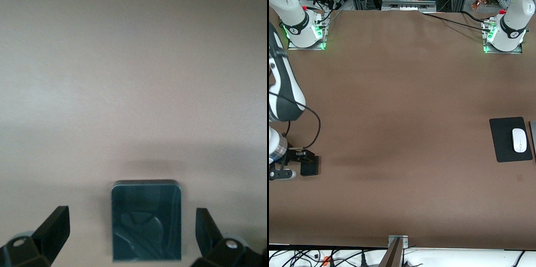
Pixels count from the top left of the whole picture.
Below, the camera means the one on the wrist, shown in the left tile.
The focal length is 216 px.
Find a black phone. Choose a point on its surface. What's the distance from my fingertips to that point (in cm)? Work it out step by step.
Where the fingertips would meet: pixel (134, 212), depth ≈ 16.4 cm
Black phone: pixel (147, 222), depth ≈ 21.9 cm
Ahead = object depth - fingertip depth = 21.9 - 16.4 = 5.5 cm
Right of the fingertips ≈ 1.0 cm
Down from the fingertips ≈ 3.0 cm
Distance = sqrt(ahead^2 + right^2 + down^2) = sqrt(5.5^2 + 1.0^2 + 3.0^2) = 6.3 cm
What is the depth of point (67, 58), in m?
0.23
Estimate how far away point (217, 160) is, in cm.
23.3
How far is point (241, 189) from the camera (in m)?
0.23
